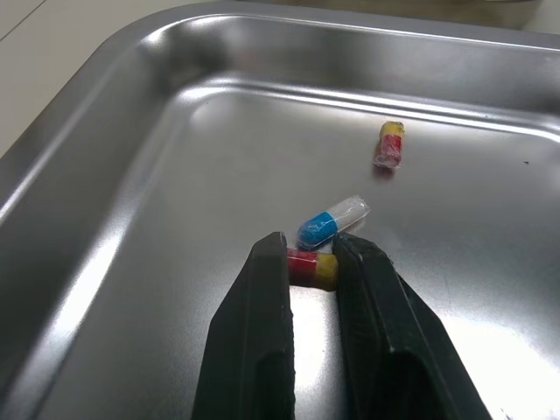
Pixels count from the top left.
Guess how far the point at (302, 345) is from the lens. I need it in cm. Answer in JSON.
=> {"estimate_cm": 8.8}
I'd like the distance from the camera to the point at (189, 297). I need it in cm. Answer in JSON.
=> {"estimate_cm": 9.5}
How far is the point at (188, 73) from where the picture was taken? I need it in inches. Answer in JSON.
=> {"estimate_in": 5.6}
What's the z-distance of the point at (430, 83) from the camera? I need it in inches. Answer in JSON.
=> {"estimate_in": 5.4}
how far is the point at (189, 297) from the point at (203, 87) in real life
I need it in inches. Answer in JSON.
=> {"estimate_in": 3.6}
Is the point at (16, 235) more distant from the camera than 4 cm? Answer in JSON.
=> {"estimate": true}
